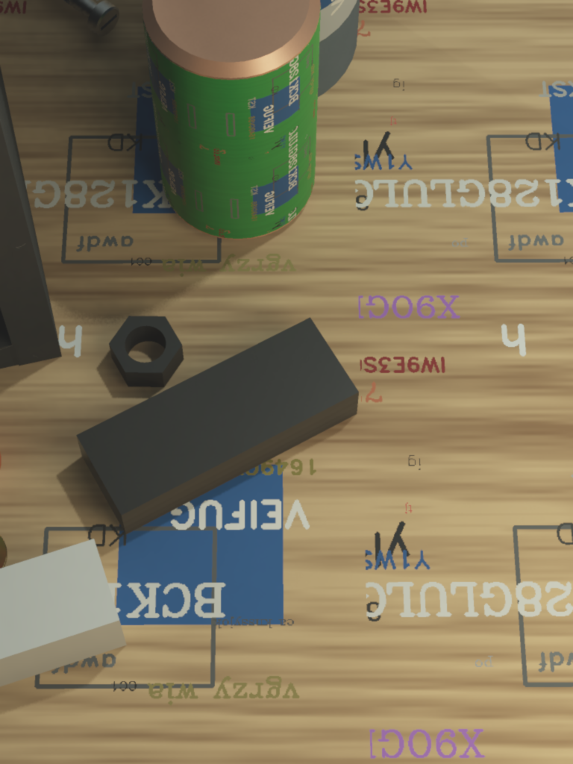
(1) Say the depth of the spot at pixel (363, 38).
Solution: Roughly 75.7 centimeters
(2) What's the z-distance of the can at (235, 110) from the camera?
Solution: Roughly 62.1 centimeters
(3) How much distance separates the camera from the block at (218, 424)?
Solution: Roughly 65.0 centimeters
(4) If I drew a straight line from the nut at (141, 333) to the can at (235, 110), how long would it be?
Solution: Roughly 11.0 centimeters
